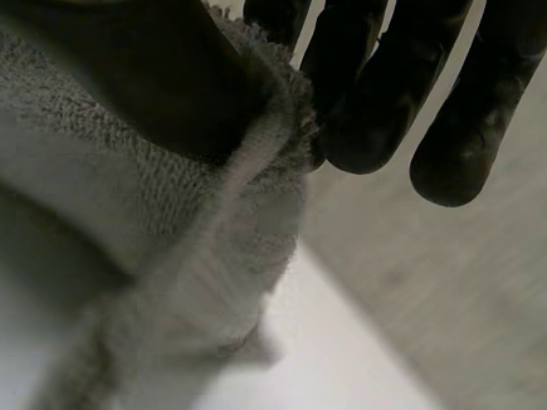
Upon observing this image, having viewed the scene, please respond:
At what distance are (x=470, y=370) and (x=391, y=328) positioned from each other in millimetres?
114

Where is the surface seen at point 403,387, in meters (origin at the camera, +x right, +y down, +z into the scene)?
(0.164, 0.232, 0.617)

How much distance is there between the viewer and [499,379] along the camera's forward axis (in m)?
0.617

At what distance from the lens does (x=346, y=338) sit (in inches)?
24.36

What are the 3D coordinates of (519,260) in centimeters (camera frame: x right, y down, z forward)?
(31.0, 7.0, 60.7)

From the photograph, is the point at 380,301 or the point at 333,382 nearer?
the point at 333,382

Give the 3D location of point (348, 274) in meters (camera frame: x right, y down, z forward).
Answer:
(0.109, 0.101, 0.713)

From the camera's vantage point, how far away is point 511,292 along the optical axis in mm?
612

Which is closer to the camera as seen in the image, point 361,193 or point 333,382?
point 333,382

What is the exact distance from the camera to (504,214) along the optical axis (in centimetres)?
61.6

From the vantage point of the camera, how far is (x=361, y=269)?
2.309 ft

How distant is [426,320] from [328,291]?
0.138 meters

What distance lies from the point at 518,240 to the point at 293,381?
13.60 inches

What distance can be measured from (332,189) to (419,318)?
0.219 metres

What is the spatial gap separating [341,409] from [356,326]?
0.642 feet

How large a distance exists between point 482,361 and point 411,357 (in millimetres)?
91

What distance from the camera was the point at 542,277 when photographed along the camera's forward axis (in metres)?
0.595

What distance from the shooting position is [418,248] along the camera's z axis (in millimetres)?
667

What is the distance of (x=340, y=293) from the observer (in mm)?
706

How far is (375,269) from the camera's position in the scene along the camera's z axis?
69.5 centimetres
